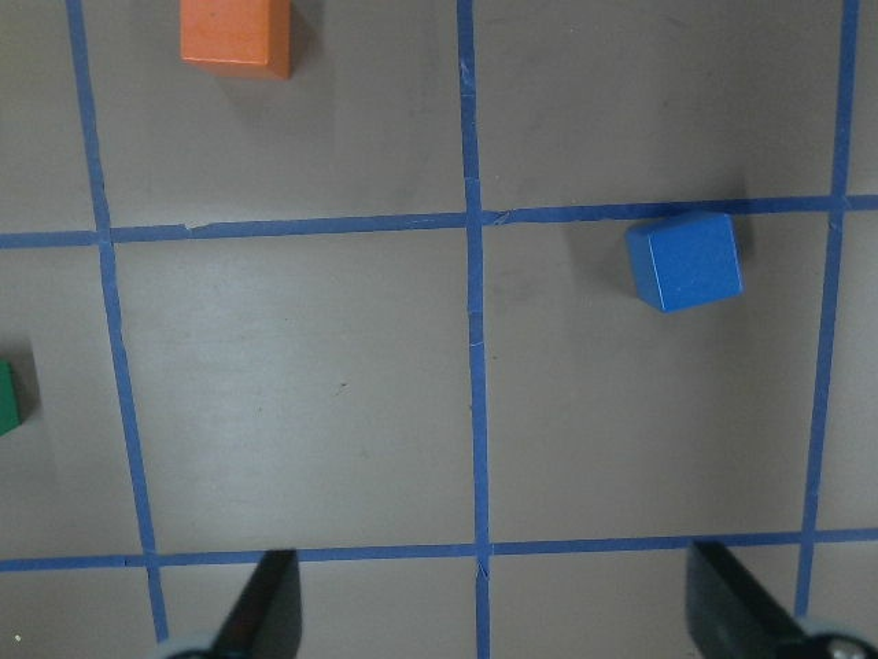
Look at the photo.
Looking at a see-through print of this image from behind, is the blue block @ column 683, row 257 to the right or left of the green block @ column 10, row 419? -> Left.
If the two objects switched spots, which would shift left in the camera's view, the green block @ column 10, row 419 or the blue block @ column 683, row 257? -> The blue block.
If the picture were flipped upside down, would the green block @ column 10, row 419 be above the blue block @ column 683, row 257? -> Yes.
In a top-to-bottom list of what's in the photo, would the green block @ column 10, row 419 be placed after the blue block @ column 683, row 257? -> Yes.
